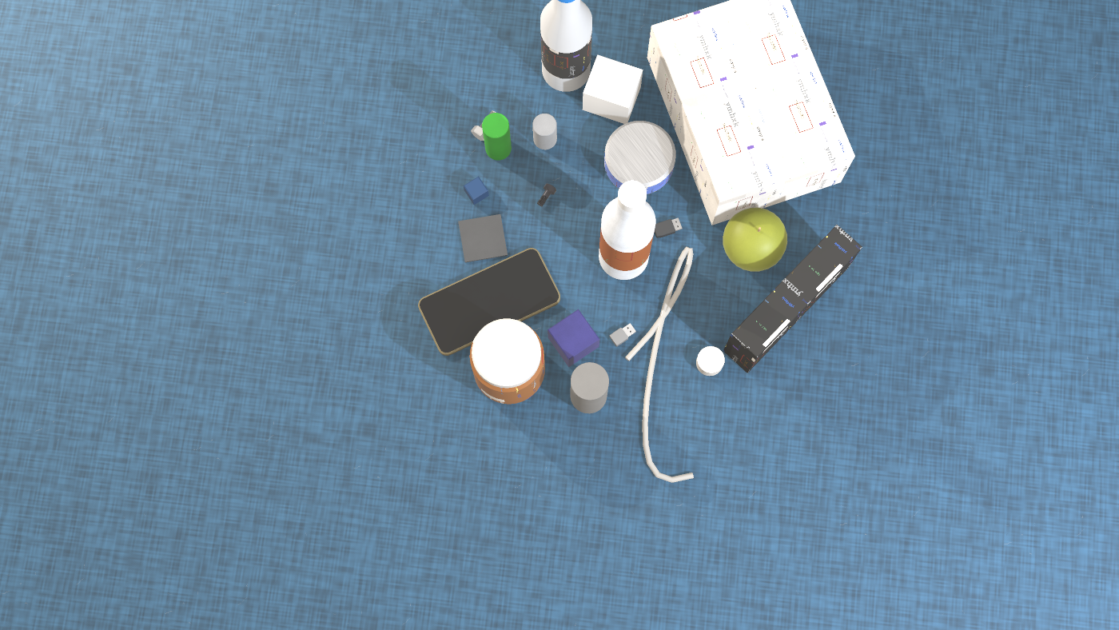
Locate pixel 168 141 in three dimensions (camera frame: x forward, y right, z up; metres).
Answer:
(1.807, -0.478, 0.212)

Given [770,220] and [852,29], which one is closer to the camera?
[770,220]

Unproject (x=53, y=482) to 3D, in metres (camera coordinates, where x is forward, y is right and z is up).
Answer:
(1.707, -0.584, -0.193)

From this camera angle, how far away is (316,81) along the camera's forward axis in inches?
71.86

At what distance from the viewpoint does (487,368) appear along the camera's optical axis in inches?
64.44

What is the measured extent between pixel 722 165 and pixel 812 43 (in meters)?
0.25

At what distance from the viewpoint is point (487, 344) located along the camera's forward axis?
164.3 centimetres

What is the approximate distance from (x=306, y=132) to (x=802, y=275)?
0.63m

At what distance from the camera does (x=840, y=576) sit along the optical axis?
5.506 feet

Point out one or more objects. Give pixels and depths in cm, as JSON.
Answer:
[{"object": "jar", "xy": [507, 360], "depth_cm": 163.9}, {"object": "cylinder", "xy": [589, 387], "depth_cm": 164.4}]

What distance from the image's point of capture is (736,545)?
1687 millimetres

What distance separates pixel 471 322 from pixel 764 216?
363 millimetres

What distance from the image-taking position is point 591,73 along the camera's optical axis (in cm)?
176.9

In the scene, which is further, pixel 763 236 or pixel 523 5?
pixel 523 5

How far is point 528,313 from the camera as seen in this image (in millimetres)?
1745

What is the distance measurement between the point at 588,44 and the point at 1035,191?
22.44 inches

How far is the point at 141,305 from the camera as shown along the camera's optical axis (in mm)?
1757
